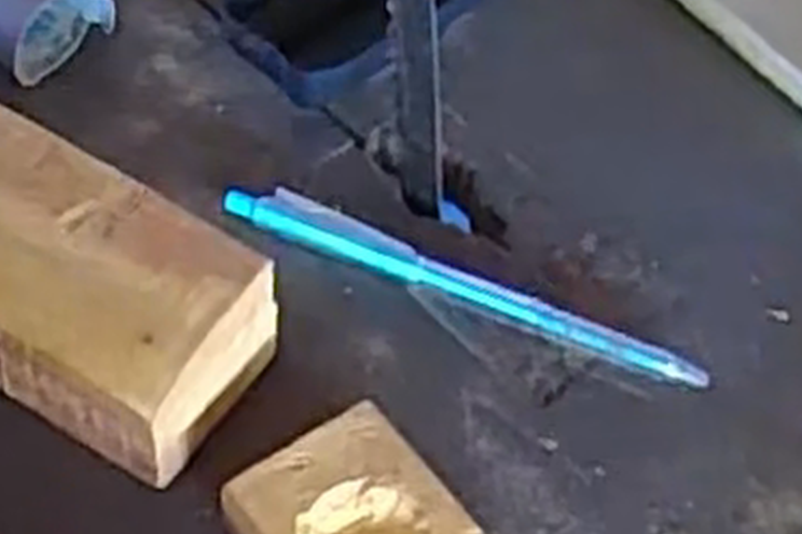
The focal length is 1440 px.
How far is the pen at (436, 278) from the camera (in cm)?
40.3
